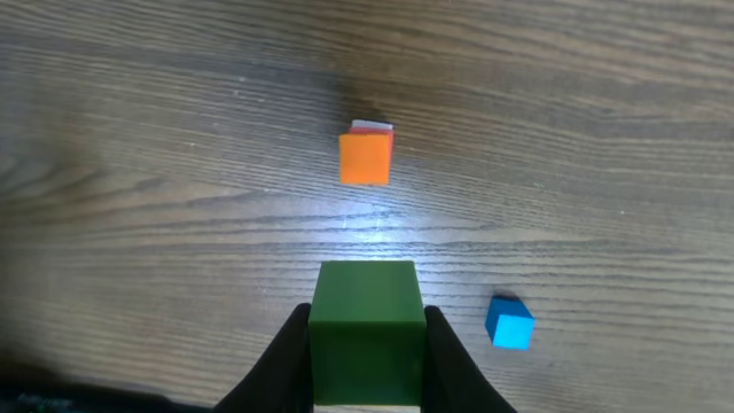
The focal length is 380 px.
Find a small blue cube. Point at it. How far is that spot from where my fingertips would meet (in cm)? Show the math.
Where the fingertips would meet: pixel (366, 326), depth: about 9.9 cm
Small blue cube: pixel (509, 324), depth: about 26.9 cm
Forward = object depth - fingertip depth = 26.9 - 9.9 = 17.0 cm
Right of the fingertips: about 10.3 cm
Down from the fingertips: about 5.1 cm
Total distance = sqrt(forward^2 + right^2 + down^2) = sqrt(17.0^2 + 10.3^2 + 5.1^2) = 20.5 cm
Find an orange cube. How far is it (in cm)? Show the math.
Position in the image: (366, 160)
Opposite edges: (366, 133), (366, 184)
Apparent span = 184 - 133 = 51 px
Actual span: about 3.0 cm
Distance = focal length * actual span / apparent span = 380 * 3.0 / 51 = 22.4 cm
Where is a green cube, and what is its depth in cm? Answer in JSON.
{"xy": [367, 319], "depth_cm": 8.7}
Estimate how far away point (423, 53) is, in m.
0.254
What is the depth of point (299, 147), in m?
0.274
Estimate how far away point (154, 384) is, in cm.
33.3
